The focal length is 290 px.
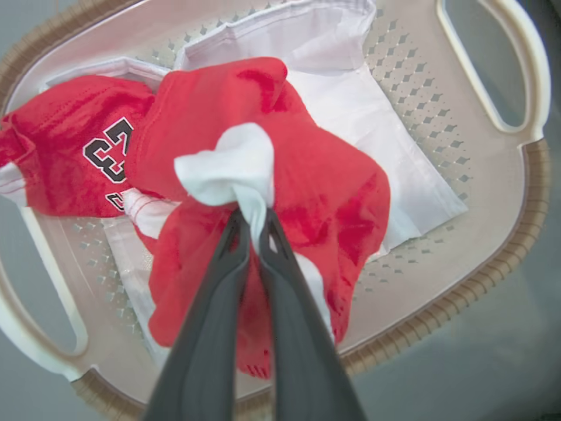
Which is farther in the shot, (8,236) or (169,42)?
(8,236)

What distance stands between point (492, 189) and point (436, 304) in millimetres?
94

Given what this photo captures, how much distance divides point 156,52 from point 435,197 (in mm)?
238

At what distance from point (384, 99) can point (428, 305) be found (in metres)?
0.180

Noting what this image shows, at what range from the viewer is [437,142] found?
0.790 ft

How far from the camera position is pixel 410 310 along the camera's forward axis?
17.7 centimetres

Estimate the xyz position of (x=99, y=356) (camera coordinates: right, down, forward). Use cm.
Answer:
(-9.6, 7.8, 14.1)

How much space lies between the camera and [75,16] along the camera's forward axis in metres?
0.128

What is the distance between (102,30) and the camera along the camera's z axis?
143 mm

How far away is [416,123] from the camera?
0.830 feet

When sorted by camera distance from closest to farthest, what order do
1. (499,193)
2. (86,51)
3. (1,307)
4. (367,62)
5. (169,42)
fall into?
(1,307)
(86,51)
(169,42)
(499,193)
(367,62)

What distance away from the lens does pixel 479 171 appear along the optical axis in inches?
8.53

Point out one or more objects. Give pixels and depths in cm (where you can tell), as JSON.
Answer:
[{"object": "clothing", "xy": [332, 193]}, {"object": "basket", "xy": [534, 193], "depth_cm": 18.5}, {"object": "plain white lining sheet", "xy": [386, 116], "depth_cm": 26.4}]

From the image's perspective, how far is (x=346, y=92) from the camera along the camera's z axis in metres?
0.266

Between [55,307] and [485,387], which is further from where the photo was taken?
[485,387]

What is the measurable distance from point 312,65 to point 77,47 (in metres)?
0.186

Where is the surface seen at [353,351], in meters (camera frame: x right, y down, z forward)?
(0.041, 0.080, 0.170)

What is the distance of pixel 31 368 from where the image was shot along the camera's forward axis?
267 mm
